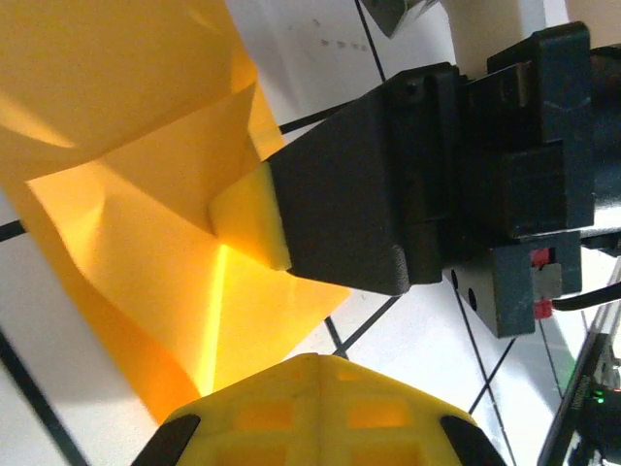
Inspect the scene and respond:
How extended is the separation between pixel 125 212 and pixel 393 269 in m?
0.09

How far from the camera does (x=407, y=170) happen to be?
0.11m

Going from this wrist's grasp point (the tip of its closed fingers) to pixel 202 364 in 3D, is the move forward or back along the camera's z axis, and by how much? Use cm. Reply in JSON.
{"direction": "forward", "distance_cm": 3.8}

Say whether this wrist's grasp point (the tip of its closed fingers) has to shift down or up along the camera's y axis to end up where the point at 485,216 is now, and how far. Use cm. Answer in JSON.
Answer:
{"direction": "up", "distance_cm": 3.9}

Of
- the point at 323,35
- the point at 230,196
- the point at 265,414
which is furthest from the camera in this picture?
the point at 323,35

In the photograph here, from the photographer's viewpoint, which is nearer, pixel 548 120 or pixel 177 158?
pixel 548 120

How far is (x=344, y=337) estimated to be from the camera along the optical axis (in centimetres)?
17.7

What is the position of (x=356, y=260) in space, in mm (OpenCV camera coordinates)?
(14, 7, 110)

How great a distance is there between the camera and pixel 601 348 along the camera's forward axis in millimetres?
400

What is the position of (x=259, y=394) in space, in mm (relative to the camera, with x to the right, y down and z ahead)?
(-9, 30, 72)

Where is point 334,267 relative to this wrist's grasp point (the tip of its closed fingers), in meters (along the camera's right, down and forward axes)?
(0.006, -0.025, 0.019)

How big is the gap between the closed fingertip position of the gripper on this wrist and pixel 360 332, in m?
0.09

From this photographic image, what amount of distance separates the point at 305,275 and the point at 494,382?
21.4 centimetres

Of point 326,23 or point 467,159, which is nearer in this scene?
point 467,159

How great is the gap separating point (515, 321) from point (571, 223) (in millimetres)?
26

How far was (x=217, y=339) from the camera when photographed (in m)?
0.14

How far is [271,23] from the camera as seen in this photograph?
165 millimetres

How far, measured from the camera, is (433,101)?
0.10 metres

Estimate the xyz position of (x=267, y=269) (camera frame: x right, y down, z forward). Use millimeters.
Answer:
(-16, 14, 153)

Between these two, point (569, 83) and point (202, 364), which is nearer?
point (569, 83)

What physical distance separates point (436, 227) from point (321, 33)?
124 mm

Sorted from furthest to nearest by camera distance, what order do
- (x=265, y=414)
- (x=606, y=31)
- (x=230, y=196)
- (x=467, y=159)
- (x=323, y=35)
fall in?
1. (x=606, y=31)
2. (x=323, y=35)
3. (x=230, y=196)
4. (x=467, y=159)
5. (x=265, y=414)

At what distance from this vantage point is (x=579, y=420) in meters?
0.34

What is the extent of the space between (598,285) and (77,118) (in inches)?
20.56

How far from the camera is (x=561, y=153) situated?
0.08 m

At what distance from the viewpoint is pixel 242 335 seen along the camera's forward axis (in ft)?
0.47

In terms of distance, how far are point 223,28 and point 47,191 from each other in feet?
0.30
